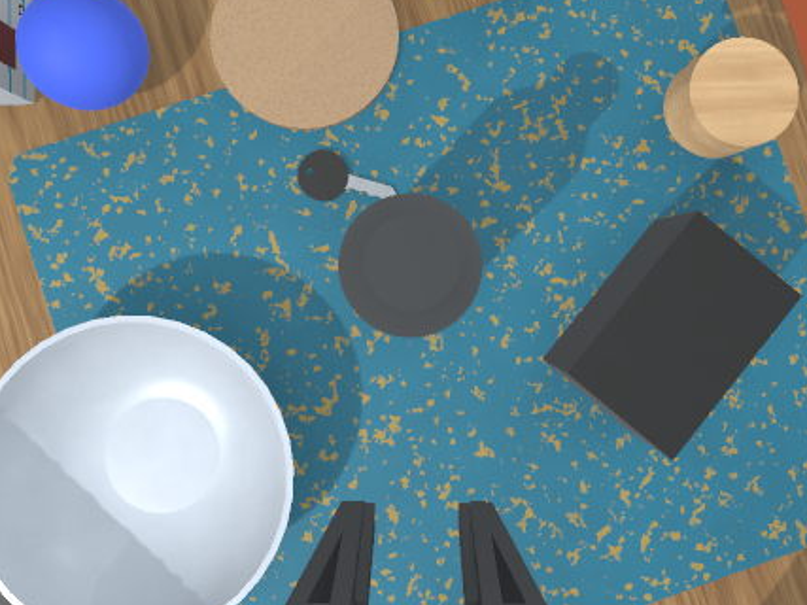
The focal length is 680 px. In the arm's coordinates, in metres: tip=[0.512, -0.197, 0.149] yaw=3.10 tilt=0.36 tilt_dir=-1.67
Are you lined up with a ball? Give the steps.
Ball: at (82, 48)
Going straight down, the gripper lands at: (406, 348)
Offset right in the image: about -0.143 m
Offset up in the image: about 0.135 m
Image right, in the arm's axes = (cos(yaw), sin(yaw)) = (cos(3.10), sin(3.10)) = (-0.999, 0.042)
Image up, in the arm's axes = (-sin(yaw), cos(yaw)) = (-0.042, -0.999)
Move = offset right * image right + offset up * image up = -0.143 * (-0.999, 0.042) + 0.135 * (-0.042, -0.999) = (0.137, -0.141) m
Goal = tip + move = (0.512, -0.197) + (0.137, -0.141) = (0.649, -0.338) m
Distance to move = sqrt(0.137^2 + (-0.141)^2) = 0.197 m
Lined up (within 0.02 m)? 0.197 >= 0.02, so no
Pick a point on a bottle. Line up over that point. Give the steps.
Bottle: at (411, 265)
Going straight down, the gripper lands at: (406, 348)
Offset right in the image: about 0.000 m
Offset up in the image: about 0.040 m
Image right, in the arm's axes = (cos(yaw), sin(yaw)) = (cos(3.10), sin(3.10)) = (-0.999, 0.042)
Image up, in the arm's axes = (-sin(yaw), cos(yaw)) = (-0.042, -0.999)
Move = offset right * image right + offset up * image up = 0.000 * (-0.999, 0.042) + 0.040 * (-0.042, -0.999) = (-0.002, -0.040) m
Goal = tip + move = (0.512, -0.197) + (-0.002, -0.040) = (0.510, -0.237) m
Distance to move = sqrt((-0.002)^2 + (-0.040)^2) = 0.040 m
Lined up before moving (within 0.02 m)? 0.040 >= 0.02, so no
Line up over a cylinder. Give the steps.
Cylinder: at (732, 99)
Going straight down, the gripper lands at: (406, 348)
Offset right in the image: about 0.154 m
Offset up in the image: about 0.122 m
Image right, in the arm's axes = (cos(yaw), sin(yaw)) = (cos(3.10), sin(3.10)) = (-0.999, 0.042)
Image up, in the arm's axes = (-sin(yaw), cos(yaw)) = (-0.042, -0.999)
Move = offset right * image right + offset up * image up = 0.154 * (-0.999, 0.042) + 0.122 * (-0.042, -0.999) = (-0.159, -0.115) m
Goal = tip + move = (0.512, -0.197) + (-0.159, -0.115) = (0.353, -0.312) m
Distance to move = sqrt((-0.159)^2 + (-0.115)^2) = 0.196 m
Lined up before moving (within 0.02 m)? 0.196 >= 0.02, so no
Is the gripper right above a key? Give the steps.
Key: at (333, 178)
Going straight down, the gripper lands at: (406, 348)
Offset right in the image: about -0.039 m
Offset up in the image: about 0.086 m
Image right, in the arm's axes = (cos(yaw), sin(yaw)) = (cos(3.10), sin(3.10)) = (-0.999, 0.042)
Image up, in the arm's axes = (-sin(yaw), cos(yaw)) = (-0.042, -0.999)
Move = offset right * image right + offset up * image up = -0.039 * (-0.999, 0.042) + 0.086 * (-0.042, -0.999) = (0.035, -0.088) m
Goal = tip + move = (0.512, -0.197) + (0.035, -0.088) = (0.547, -0.285) m
Distance to move = sqrt(0.035^2 + (-0.088)^2) = 0.095 m
Lined up (within 0.02 m)? 0.095 >= 0.02, so no
